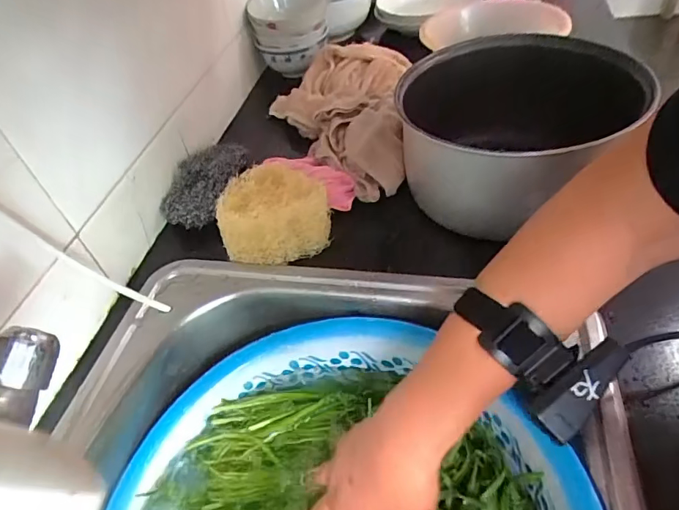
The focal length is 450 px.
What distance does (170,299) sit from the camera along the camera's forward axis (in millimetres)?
429

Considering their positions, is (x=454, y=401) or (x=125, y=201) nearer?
(x=454, y=401)

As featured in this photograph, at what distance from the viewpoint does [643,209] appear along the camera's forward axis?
0.855ft

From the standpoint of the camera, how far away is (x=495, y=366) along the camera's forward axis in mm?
284

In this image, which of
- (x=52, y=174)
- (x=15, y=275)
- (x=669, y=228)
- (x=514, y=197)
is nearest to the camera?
(x=669, y=228)

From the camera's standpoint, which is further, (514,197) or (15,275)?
(514,197)

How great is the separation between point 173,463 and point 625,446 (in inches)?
13.86

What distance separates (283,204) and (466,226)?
17.5 centimetres

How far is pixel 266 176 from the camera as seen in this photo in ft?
1.502

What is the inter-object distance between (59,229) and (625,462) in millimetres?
442

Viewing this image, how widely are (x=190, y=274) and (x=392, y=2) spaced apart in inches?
26.44

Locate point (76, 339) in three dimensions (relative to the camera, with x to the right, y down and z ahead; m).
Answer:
(-0.238, 0.076, 0.395)

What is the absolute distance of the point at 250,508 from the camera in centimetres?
37.6

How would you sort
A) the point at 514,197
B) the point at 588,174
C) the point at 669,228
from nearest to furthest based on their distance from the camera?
the point at 669,228 < the point at 588,174 < the point at 514,197

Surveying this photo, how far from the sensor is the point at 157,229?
0.492 metres

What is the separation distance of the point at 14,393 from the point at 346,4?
0.724m

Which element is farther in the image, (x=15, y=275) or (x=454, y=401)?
(x=15, y=275)

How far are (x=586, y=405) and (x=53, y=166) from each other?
129.6 centimetres

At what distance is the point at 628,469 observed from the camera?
10.95 inches

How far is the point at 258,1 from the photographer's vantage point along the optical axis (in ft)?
2.334

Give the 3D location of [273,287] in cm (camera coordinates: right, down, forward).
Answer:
(-6.3, 3.1, 42.8)

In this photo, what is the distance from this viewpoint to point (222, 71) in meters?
0.654

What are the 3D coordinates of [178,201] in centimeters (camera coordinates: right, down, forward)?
(-17.9, -5.8, 49.6)
